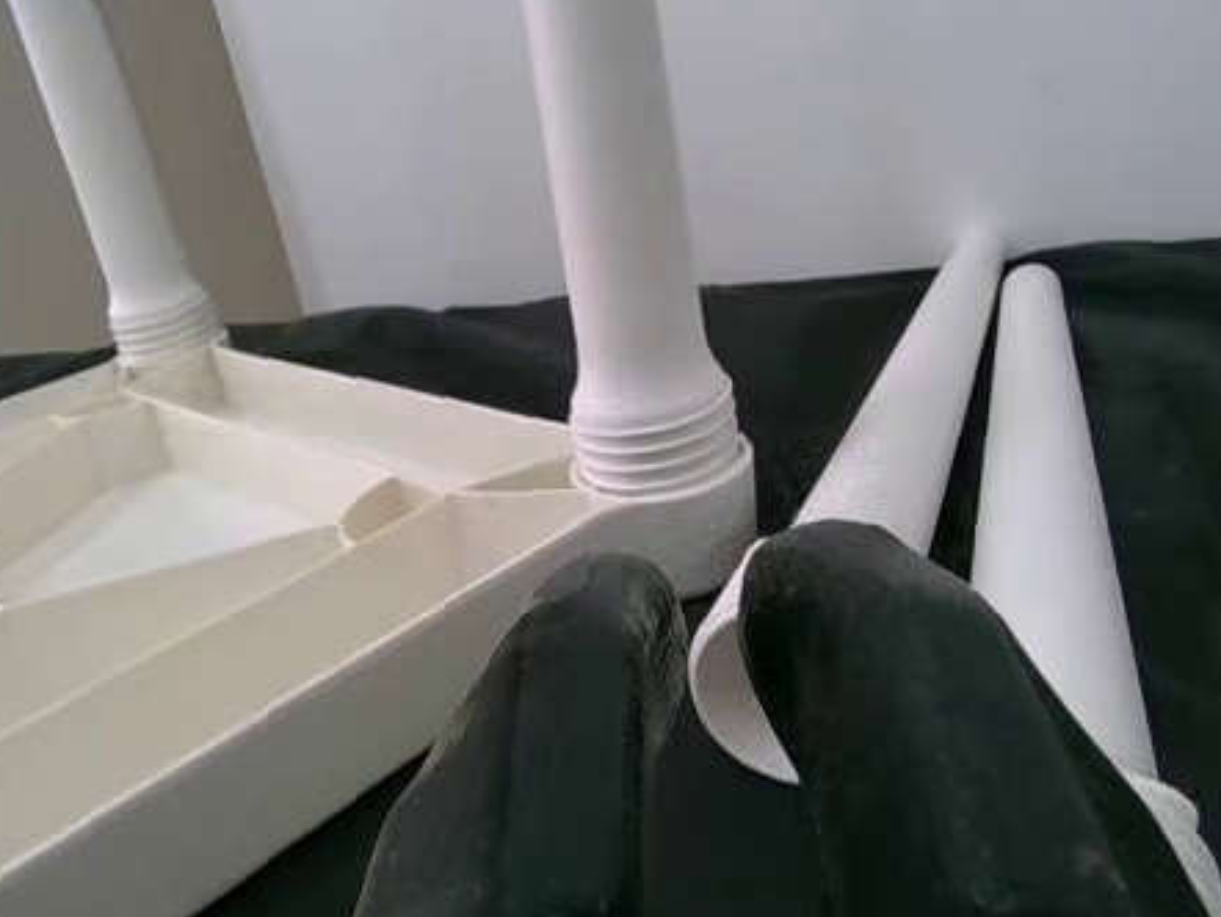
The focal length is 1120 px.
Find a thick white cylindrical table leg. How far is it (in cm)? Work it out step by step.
Position in the image: (158, 313)
Edges: (41, 94), (117, 68)
Span in the image = sqrt((117 - 41)**2 + (94 - 68)**2) = 80 px
Real span ~ 3.2 cm
Distance = focal length * real span / span in the image = 1120 * 3.2 / 80 = 44.8 cm
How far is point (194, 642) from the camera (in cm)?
25.1
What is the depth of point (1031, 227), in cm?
50.1
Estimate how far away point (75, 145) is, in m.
0.47
